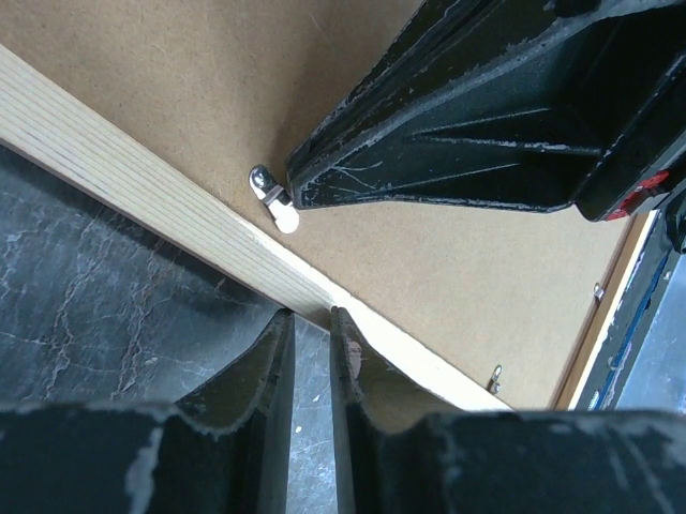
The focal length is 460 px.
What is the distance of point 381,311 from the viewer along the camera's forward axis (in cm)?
18.3

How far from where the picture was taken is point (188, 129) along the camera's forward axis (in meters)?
0.113

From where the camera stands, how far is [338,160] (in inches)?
4.53

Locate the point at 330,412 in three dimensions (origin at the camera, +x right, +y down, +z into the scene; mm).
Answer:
(-5, 64, 190)

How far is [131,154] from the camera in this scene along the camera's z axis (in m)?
0.099

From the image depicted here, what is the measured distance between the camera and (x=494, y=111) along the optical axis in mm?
116

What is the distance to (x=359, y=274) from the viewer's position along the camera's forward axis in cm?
17.0

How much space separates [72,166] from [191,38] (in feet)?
0.140

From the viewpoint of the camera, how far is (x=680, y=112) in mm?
102

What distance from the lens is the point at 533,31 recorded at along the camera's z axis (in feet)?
0.289

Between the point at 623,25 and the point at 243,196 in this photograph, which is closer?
the point at 623,25

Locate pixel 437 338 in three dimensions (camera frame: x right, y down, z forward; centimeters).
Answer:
(4.3, 3.8, 21.5)

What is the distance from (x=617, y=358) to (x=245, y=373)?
0.478 metres

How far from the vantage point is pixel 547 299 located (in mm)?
286

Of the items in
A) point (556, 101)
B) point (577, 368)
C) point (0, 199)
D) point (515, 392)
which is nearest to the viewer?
point (0, 199)

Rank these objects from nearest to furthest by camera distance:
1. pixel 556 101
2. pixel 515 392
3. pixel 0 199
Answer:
pixel 0 199 < pixel 556 101 < pixel 515 392

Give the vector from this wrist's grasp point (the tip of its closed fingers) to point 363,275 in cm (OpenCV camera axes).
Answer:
(1.8, -1.2, 2.2)

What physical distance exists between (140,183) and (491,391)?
0.746 ft

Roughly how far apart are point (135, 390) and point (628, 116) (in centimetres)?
14.5

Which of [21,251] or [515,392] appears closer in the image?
[21,251]

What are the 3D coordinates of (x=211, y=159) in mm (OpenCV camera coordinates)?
(-35, -26, 120)

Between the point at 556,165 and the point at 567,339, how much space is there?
23.0 cm

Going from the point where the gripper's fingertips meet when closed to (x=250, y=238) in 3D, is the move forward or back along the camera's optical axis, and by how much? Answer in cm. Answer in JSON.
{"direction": "back", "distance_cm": 2.4}

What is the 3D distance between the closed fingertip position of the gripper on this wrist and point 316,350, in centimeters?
3.2

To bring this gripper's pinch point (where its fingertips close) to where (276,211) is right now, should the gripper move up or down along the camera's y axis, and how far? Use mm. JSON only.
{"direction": "up", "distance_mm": 32}

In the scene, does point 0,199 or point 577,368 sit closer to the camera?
point 0,199
